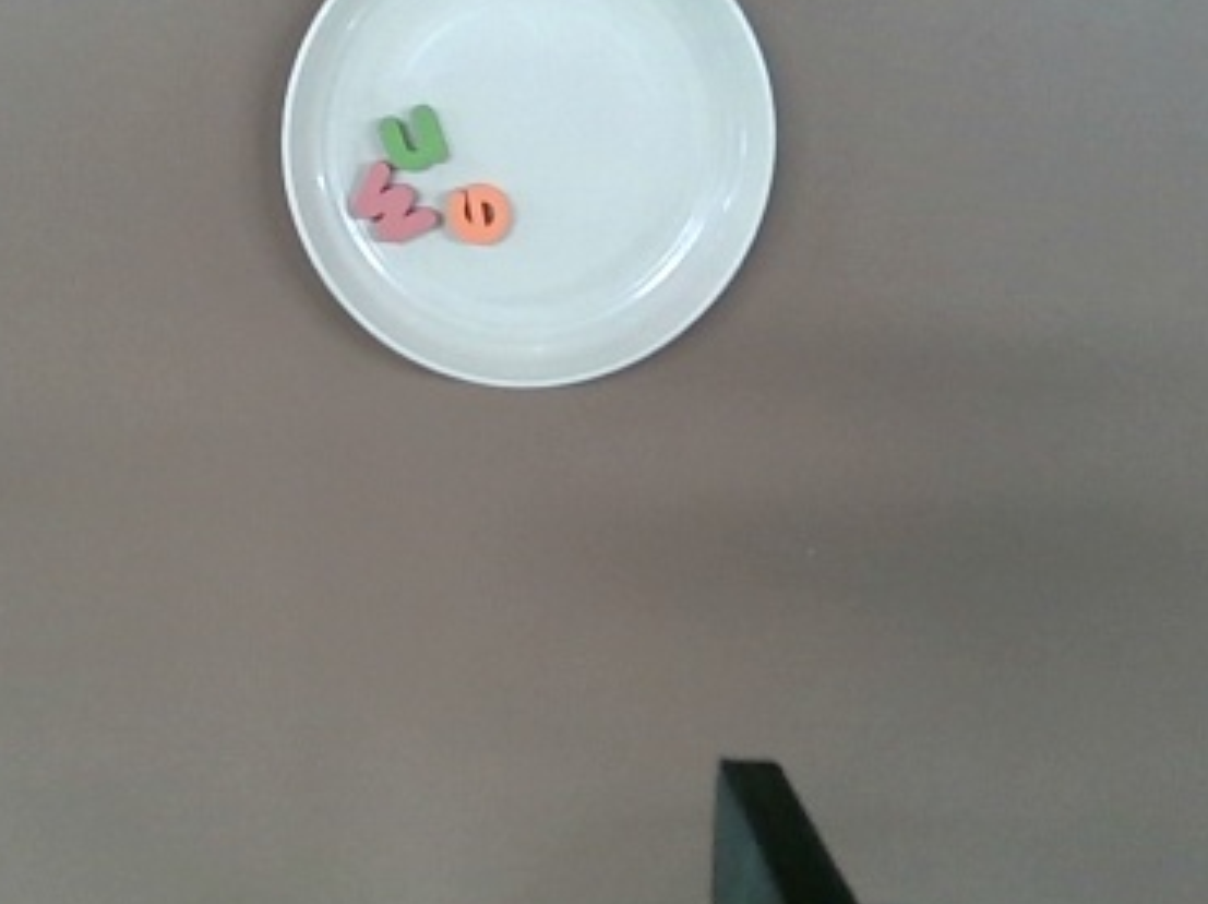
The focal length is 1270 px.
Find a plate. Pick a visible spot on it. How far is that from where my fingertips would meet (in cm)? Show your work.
Where the fingertips would meet: pixel (353, 787), depth: about 16.4 cm
Plate: pixel (584, 60), depth: about 52.1 cm
Forward = object depth - fingertip depth = 52.1 - 16.4 = 35.7 cm
Right of the fingertips: about 7.1 cm
Down from the fingertips: about -16.9 cm
Total distance = sqrt(forward^2 + right^2 + down^2) = sqrt(35.7^2 + 7.1^2 + (-16.9)^2) = 40.1 cm
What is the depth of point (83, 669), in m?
0.596
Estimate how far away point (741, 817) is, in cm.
13.3
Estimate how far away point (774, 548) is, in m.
0.575
